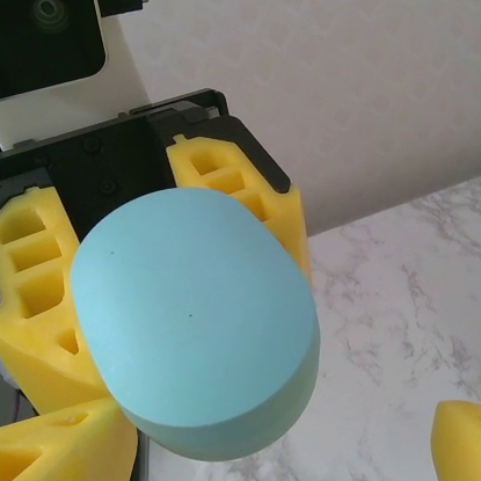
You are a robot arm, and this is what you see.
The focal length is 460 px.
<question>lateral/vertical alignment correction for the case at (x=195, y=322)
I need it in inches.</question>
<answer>left: 0.6 / up: 1.1</answer>
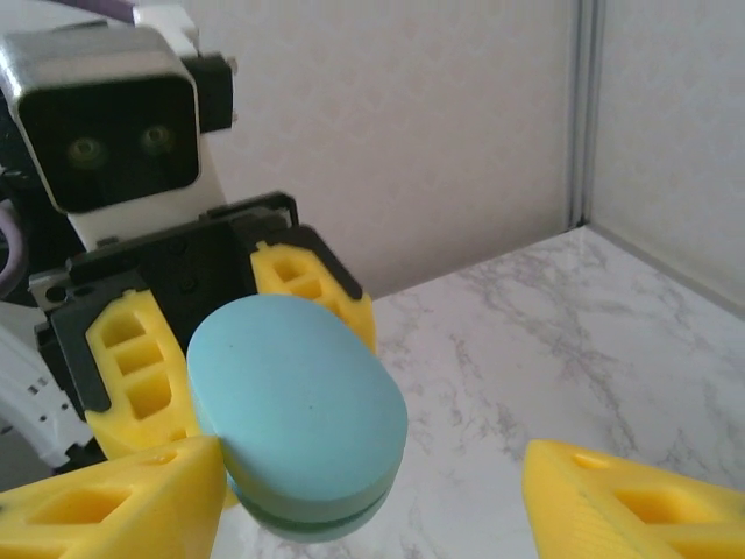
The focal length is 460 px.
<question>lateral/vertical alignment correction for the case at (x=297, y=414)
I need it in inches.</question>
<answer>left: 0.6 / up: 0.3</answer>
